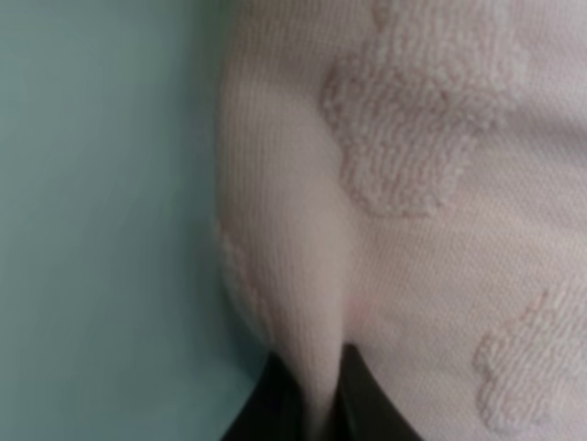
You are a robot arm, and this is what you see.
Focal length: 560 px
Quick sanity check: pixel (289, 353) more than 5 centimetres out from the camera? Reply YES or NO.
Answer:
YES
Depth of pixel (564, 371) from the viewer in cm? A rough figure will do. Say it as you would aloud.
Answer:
eleven centimetres
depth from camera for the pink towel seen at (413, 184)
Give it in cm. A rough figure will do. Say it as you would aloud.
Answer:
ten centimetres
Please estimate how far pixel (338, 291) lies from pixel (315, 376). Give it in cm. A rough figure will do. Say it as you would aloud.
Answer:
two centimetres
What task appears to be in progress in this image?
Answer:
The gripper appears to be grasping and handling a piece of soft, pale pink fabric.
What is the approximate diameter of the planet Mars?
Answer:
About 6,800 kilometres
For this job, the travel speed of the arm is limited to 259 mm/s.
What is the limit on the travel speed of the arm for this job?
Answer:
The travel speed of the arm is limited to 259 mm/s.
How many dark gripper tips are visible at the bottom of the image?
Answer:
Two dark gripper tips are visible.
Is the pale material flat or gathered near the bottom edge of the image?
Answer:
The material is gathered into a narrow fold near the bottom edge.
